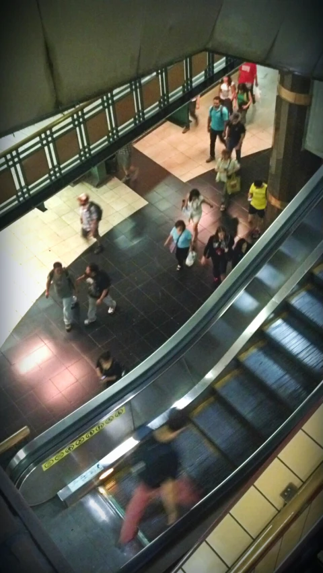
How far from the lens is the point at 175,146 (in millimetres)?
10961

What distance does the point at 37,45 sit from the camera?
11.2ft

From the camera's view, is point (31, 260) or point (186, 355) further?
point (31, 260)

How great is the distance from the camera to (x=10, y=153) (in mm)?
6480

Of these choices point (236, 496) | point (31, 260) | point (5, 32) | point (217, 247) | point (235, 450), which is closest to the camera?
point (5, 32)

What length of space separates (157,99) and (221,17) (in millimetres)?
3288

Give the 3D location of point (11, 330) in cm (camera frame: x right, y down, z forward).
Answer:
(-216, 63, 780)

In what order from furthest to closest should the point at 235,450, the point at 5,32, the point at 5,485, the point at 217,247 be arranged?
the point at 217,247 → the point at 235,450 → the point at 5,32 → the point at 5,485

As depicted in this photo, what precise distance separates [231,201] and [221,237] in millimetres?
2330

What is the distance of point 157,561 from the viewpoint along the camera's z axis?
363 centimetres

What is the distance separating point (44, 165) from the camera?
682cm

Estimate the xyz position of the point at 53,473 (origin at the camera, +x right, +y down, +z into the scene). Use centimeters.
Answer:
(-105, 182, 526)

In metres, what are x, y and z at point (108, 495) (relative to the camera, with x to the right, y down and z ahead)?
(-0.53, 2.06, 5.34)

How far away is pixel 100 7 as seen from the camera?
11.8 ft

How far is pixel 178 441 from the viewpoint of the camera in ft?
17.2

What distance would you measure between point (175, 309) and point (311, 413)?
13.2ft

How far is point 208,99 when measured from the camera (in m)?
12.4

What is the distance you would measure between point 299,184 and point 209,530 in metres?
5.43

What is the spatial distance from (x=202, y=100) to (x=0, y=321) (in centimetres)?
729

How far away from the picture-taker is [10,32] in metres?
3.21

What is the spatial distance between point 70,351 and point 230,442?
3108 mm

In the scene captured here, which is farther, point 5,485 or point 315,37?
point 315,37
